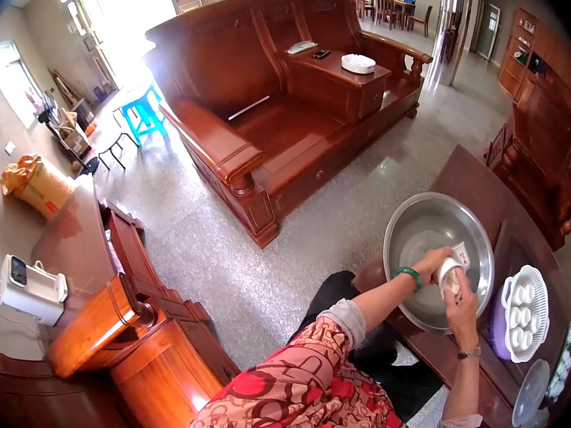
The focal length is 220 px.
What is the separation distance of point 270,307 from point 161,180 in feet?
3.800

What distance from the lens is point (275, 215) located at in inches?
39.08

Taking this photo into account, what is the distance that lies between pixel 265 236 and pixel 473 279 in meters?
0.861

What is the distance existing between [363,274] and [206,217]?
38.15 inches

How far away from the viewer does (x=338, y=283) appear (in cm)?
59.7

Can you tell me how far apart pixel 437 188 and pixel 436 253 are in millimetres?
342

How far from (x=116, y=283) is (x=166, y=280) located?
0.648 metres

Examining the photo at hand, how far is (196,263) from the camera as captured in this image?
1.108 metres

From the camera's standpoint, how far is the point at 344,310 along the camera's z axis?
30.2 centimetres

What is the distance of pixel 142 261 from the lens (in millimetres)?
925

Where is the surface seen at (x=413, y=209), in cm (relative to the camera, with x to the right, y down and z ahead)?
(30.4, -1.0, 46.6)

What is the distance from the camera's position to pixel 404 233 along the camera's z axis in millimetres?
472

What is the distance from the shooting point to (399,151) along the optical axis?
132.2cm

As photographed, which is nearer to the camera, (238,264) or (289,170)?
(289,170)

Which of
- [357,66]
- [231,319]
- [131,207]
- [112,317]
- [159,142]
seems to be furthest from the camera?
[159,142]

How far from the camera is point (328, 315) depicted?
0.303 m

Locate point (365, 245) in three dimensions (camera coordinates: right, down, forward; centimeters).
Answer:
(40.6, 15.9, 107.2)

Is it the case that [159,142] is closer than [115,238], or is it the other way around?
[115,238]

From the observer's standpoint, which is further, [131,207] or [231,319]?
[131,207]

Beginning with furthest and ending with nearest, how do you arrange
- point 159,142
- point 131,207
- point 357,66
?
point 159,142 → point 131,207 → point 357,66

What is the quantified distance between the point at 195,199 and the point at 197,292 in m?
0.576

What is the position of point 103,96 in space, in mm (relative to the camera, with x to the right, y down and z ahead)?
(-3160, -2082, 2481)

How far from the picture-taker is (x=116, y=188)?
146.4cm
